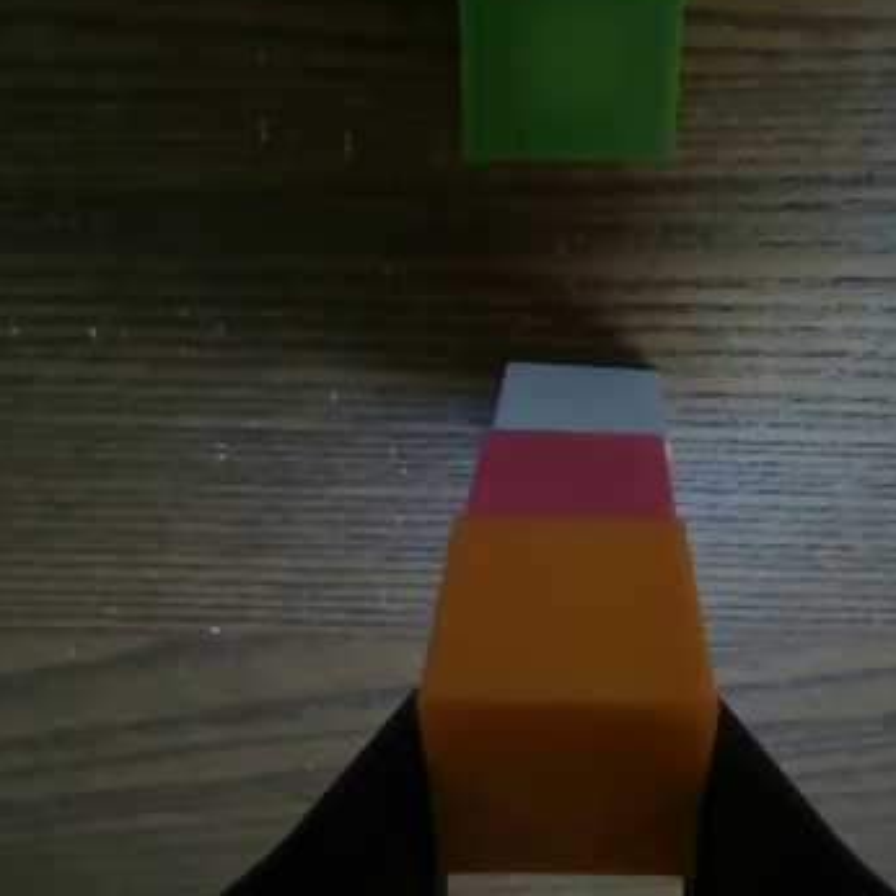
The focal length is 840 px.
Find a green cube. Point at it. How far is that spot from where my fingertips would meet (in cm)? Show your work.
Where the fingertips would meet: at (555, 742), depth: about 9.6 cm
Green cube: at (568, 24), depth: about 9.7 cm
Forward = object depth - fingertip depth = 9.7 - 9.6 = 0.1 cm
Right of the fingertips: about 0.1 cm
Down from the fingertips: about -8.3 cm
Straight-line distance = sqrt(forward^2 + right^2 + down^2) = sqrt(0.1^2 + 0.1^2 + (-8.3)^2) = 8.3 cm
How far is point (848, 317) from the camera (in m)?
0.14
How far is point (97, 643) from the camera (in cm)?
17.3
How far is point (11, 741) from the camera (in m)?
0.19
